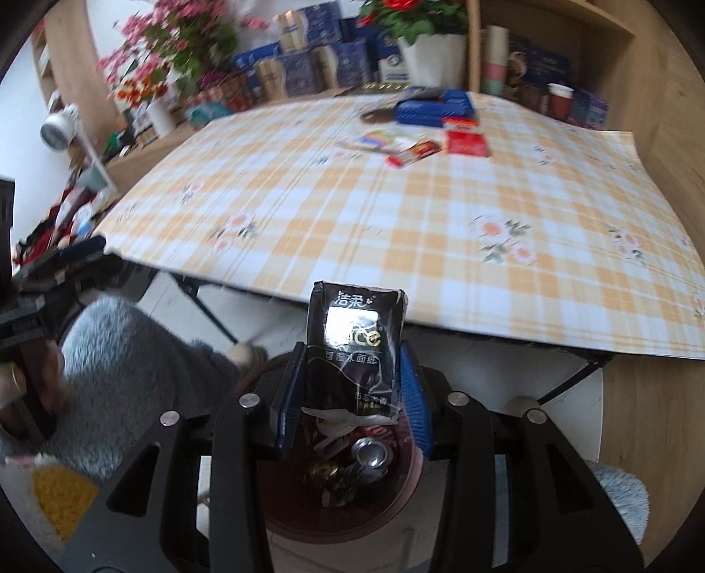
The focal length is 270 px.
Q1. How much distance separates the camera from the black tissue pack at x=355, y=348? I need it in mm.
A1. ~118 mm

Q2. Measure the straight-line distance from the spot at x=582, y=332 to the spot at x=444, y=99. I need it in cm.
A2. ~44.8 cm

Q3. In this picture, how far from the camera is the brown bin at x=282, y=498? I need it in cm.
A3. ~29.2 cm

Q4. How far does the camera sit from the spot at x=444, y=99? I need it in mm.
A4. ~398 mm

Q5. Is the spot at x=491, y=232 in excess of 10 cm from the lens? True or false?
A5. true

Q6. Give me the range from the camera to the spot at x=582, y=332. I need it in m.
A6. ~0.155 m

